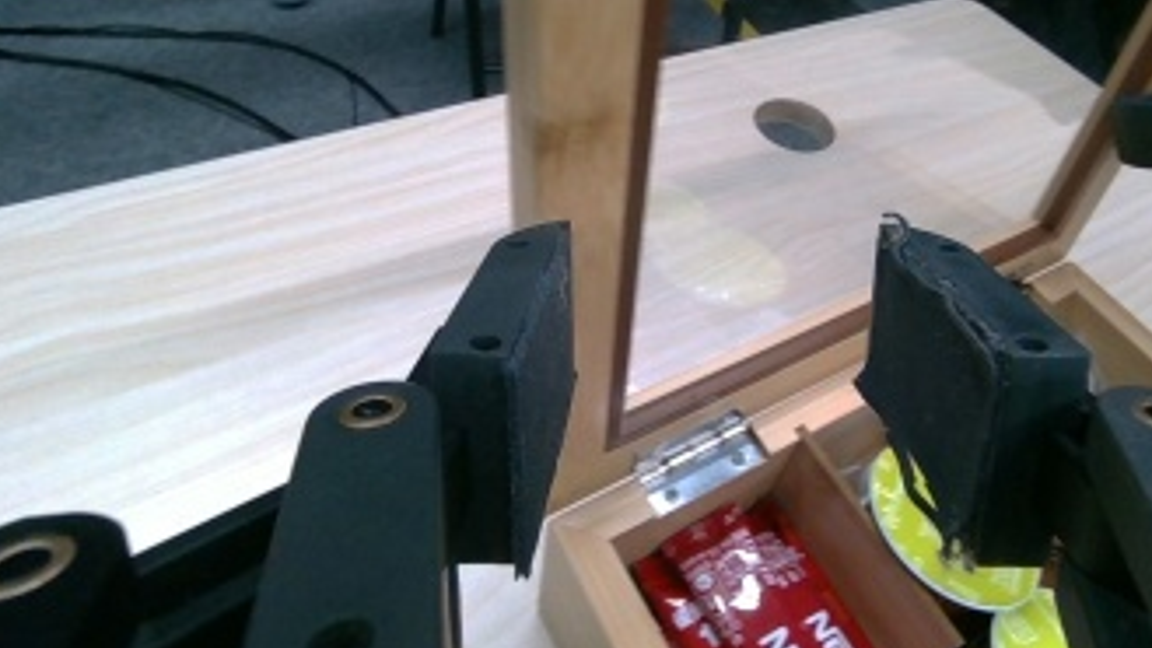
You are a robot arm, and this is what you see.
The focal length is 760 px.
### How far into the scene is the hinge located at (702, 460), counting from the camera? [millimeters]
218 mm or so.

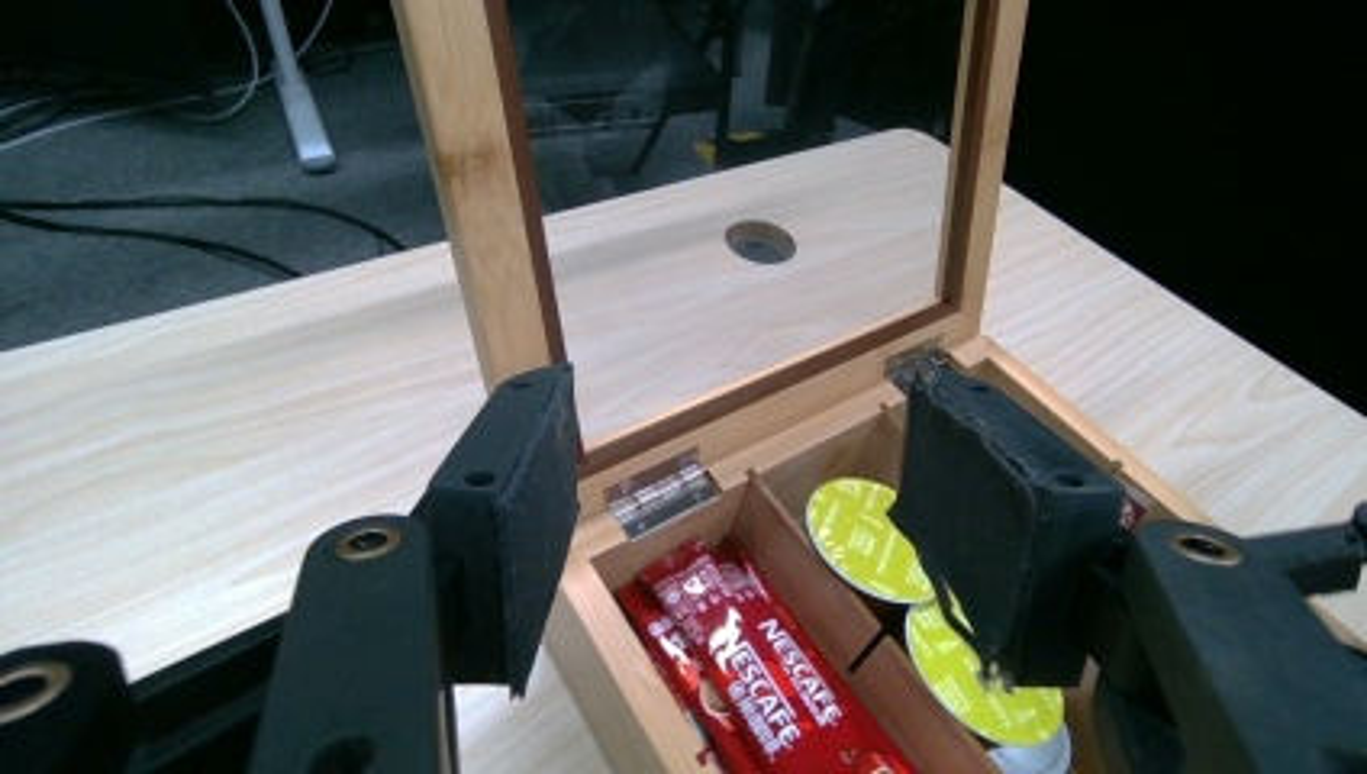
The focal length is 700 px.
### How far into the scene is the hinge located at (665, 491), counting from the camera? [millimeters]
244 mm or so.

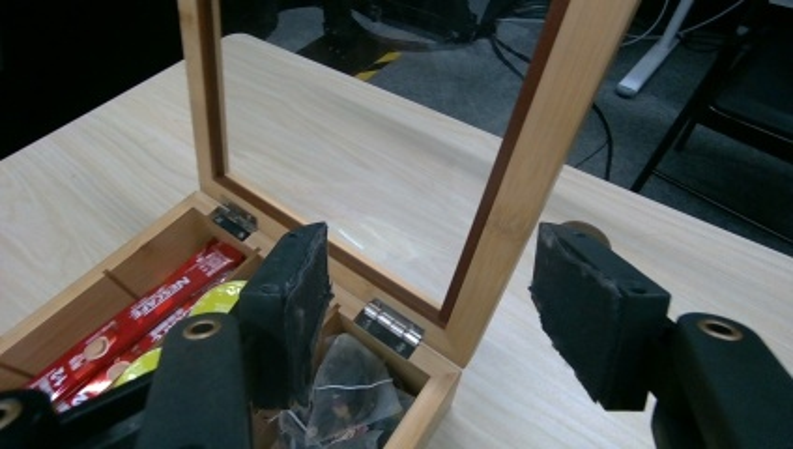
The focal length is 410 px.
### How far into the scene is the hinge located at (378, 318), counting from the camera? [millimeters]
236 mm or so.

